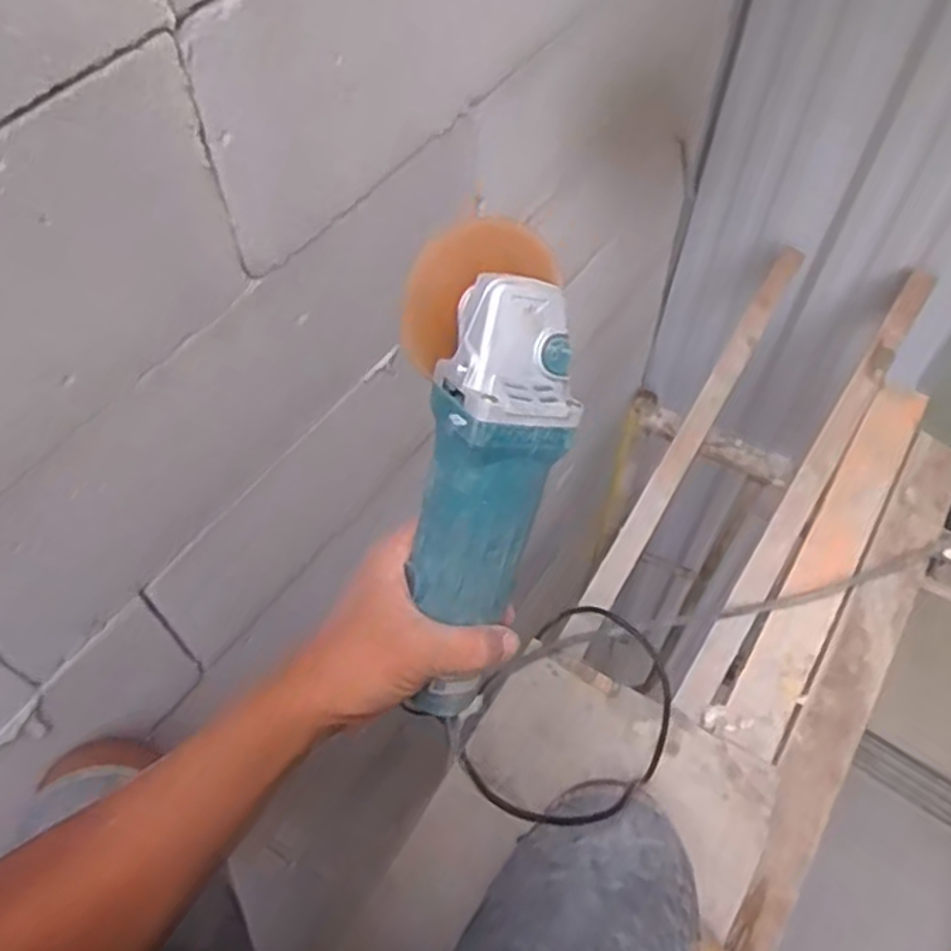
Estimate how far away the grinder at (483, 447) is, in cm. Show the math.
Opposite edges: (490, 216), (496, 623)
Physical size ≈ 22.0 cm
Size in the image = √((496 − 490)² + (623 − 216)²) = 407 px
Focal length ≈ 840 px
Distance = focal length × physical size ÷ size in the image = 840 × 22.0 ÷ 407 = 45.4 cm
